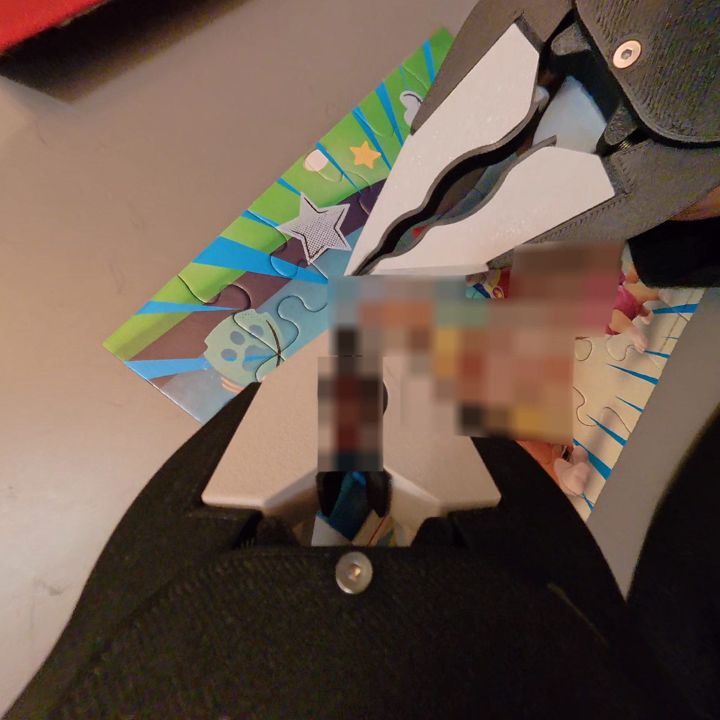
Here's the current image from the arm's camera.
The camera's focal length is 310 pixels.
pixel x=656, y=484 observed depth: 6.8 inches.
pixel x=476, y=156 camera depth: 4.3 inches.
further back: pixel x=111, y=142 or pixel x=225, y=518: Pixel x=111, y=142.
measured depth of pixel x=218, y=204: 6.0 inches.
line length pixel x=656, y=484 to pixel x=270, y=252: 9.5 inches.
